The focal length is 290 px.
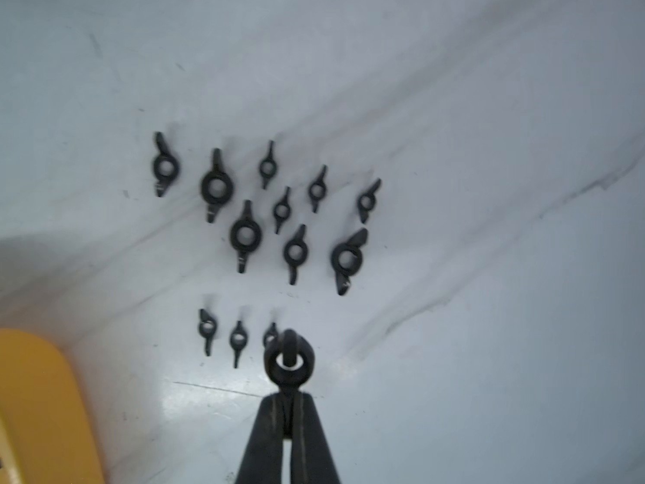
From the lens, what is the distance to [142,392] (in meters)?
0.174

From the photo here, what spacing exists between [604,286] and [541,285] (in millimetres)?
42

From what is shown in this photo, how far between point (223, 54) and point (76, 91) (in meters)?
0.092

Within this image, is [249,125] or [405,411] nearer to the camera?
[249,125]

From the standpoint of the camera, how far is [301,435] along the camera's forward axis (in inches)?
2.93

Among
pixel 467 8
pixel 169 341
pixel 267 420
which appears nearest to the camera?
pixel 267 420

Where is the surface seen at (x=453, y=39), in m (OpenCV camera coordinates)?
(0.083, -0.121, 0.200)

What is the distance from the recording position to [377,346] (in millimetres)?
199

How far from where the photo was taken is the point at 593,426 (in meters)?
0.225

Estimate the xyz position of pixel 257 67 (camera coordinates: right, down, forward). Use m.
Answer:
(-0.041, -0.102, 0.180)

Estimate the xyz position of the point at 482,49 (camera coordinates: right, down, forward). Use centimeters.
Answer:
(10.2, -11.6, 20.3)

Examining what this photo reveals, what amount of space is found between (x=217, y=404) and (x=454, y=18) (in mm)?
278

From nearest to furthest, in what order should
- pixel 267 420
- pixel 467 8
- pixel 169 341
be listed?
1. pixel 267 420
2. pixel 169 341
3. pixel 467 8

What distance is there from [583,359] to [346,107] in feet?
0.751

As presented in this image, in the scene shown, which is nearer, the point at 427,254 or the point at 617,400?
the point at 427,254

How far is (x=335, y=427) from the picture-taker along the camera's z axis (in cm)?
19.6

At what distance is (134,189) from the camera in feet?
0.559

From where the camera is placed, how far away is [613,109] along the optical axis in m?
0.216

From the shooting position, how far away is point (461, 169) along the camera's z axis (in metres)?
0.204

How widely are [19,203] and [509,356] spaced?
33.0 cm

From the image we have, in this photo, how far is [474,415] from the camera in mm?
212

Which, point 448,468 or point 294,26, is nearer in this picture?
point 294,26

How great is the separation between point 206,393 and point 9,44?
23.3cm
